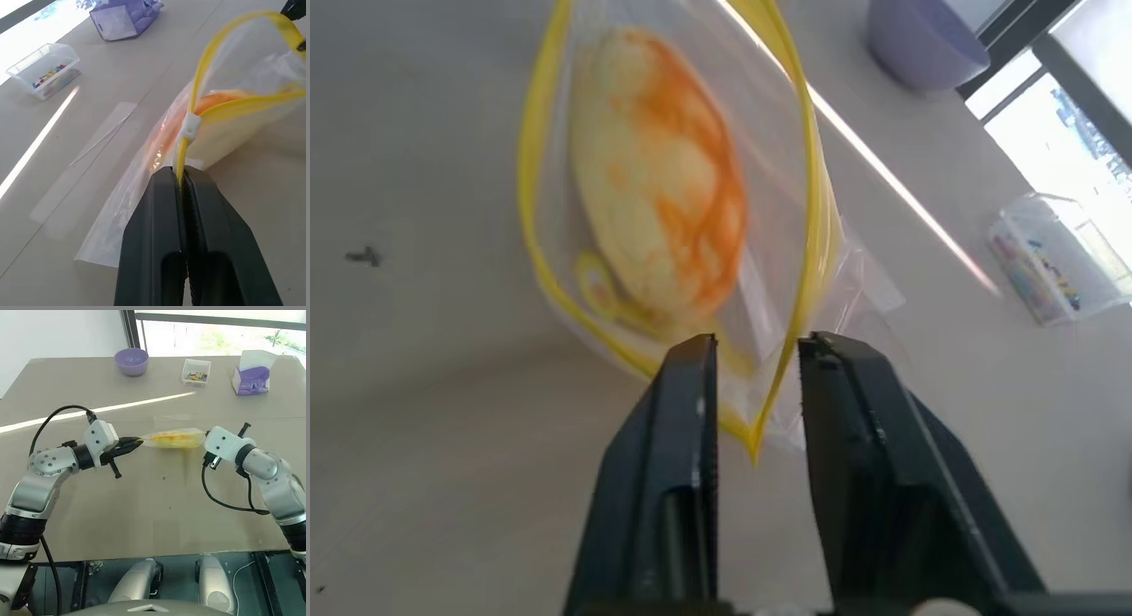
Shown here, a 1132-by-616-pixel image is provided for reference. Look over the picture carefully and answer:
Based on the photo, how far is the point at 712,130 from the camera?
0.141m

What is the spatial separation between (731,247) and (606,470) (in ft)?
0.303

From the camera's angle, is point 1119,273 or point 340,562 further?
point 1119,273

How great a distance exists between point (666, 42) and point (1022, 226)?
0.392 metres

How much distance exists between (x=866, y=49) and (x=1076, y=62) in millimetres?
400

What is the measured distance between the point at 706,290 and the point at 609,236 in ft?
0.105

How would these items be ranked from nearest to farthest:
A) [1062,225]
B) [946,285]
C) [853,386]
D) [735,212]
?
[853,386]
[735,212]
[946,285]
[1062,225]

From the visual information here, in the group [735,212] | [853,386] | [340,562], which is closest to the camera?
[853,386]

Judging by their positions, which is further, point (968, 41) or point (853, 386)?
point (968, 41)

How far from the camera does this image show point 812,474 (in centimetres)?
8.2

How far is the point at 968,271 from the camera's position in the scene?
1.190 feet

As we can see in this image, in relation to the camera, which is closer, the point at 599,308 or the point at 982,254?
the point at 599,308

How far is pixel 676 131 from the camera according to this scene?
0.447ft

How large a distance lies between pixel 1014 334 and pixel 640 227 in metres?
0.316

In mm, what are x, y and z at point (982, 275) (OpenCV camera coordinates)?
(199, -26, 372)

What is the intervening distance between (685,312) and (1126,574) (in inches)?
11.77

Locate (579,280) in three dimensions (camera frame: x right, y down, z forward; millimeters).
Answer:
(-44, -10, 160)

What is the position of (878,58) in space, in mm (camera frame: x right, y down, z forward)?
(162, -253, 497)

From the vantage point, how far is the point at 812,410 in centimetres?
8.3

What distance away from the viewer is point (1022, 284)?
39.0cm

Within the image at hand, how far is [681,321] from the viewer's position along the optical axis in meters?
0.154

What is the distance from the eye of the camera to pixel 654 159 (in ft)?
0.447

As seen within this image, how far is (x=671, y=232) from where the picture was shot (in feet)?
0.459
